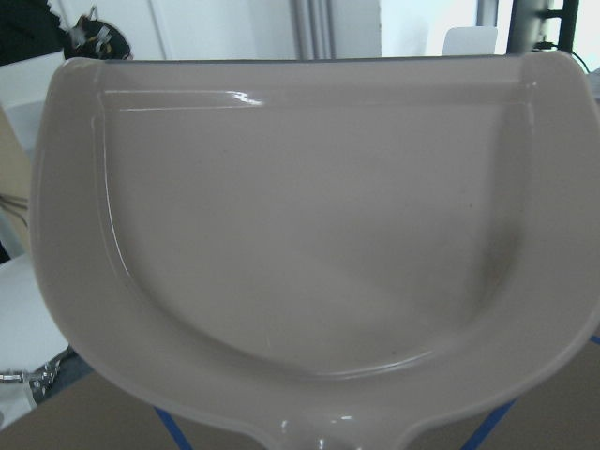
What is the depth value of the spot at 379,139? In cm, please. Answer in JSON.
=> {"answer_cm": 22.3}
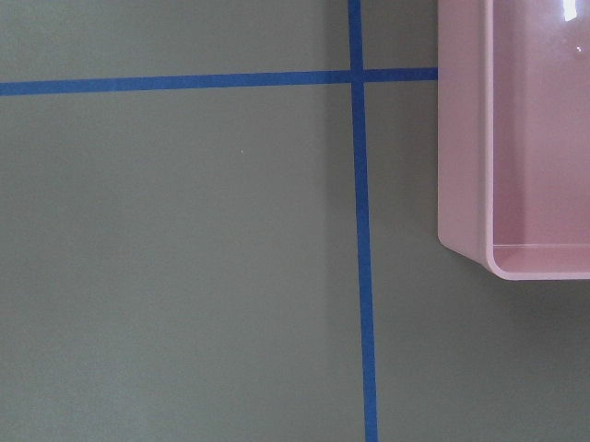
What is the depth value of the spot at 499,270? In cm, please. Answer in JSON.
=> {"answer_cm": 23.5}
